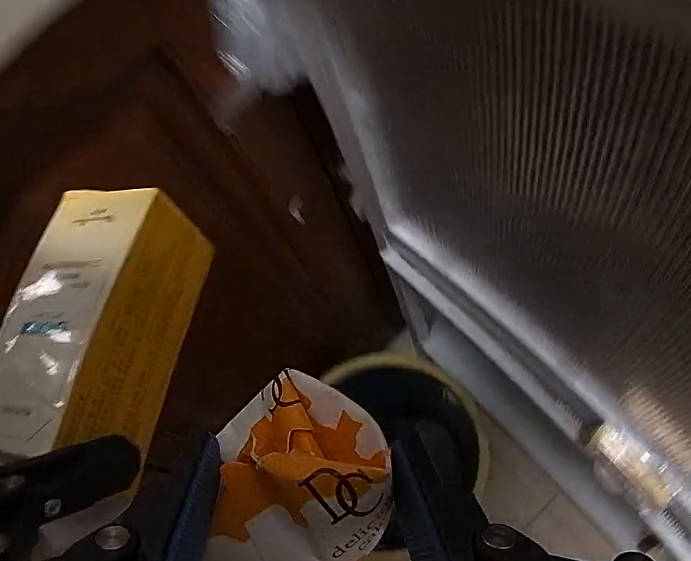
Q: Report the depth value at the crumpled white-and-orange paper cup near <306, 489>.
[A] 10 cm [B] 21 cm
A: A
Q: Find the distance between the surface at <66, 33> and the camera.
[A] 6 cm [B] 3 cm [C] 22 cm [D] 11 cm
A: C
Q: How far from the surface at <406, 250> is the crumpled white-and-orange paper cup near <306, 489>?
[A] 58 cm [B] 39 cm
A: B
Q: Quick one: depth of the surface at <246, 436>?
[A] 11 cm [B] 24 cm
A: A
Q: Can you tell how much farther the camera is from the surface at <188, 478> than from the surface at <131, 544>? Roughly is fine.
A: 2 cm
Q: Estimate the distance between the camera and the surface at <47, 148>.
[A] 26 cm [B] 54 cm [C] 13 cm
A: A
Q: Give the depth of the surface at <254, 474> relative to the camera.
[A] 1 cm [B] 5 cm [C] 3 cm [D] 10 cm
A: D
